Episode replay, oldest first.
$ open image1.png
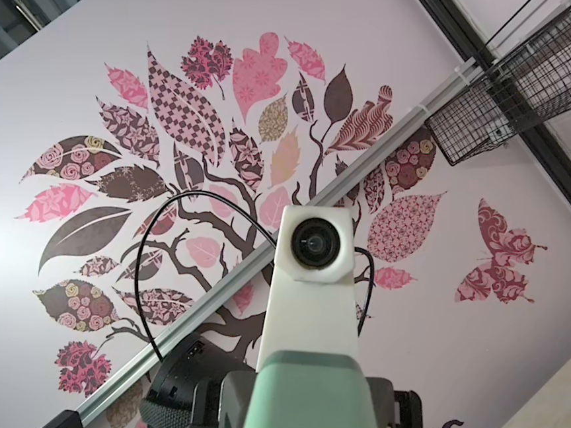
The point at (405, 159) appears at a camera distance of 31 in.
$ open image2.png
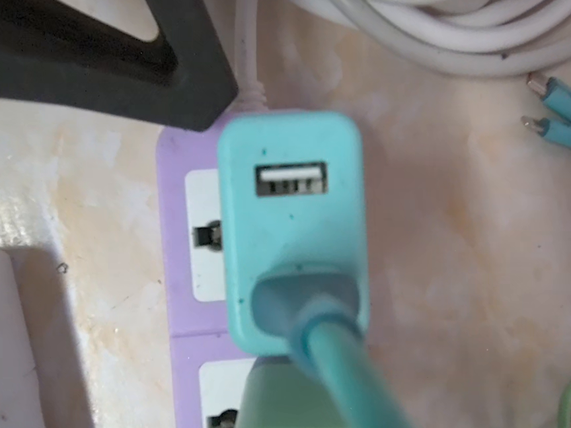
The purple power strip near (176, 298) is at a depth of 5 in.
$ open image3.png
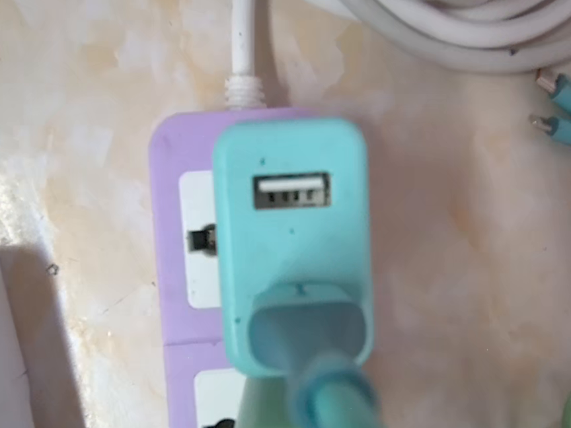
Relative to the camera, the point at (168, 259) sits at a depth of 5 in.
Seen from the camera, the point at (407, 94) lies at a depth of 6 in.
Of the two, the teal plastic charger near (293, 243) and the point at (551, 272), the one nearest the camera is the teal plastic charger near (293, 243).
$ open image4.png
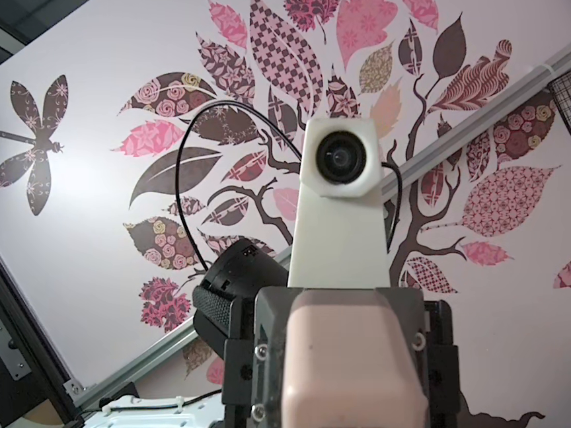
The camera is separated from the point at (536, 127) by 27 in.
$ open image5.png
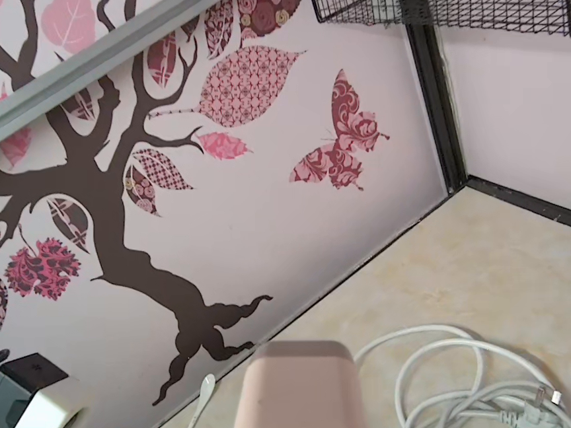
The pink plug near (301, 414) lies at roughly 3 in from the camera.
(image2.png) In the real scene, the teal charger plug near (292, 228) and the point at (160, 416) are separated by 4 in, point to point.
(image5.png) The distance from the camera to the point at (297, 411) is 3 in.
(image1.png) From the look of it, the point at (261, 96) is 31 in from the camera.
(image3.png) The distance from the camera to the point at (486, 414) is 6 in.
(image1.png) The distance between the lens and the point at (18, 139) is 29 in.
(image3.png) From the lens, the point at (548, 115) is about 6 in away.
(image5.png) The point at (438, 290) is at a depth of 25 in.
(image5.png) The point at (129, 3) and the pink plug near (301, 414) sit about 23 in from each other.
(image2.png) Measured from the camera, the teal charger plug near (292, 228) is 3 in away.
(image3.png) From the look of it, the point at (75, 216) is 6 in from the camera.
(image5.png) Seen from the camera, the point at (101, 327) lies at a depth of 26 in.
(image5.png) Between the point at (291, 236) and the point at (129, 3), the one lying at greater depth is the point at (291, 236).
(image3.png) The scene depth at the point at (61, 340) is 6 in.
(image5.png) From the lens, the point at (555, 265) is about 22 in away.
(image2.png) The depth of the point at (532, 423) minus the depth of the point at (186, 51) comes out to 2 in.
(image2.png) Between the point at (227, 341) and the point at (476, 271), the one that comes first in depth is the point at (227, 341).
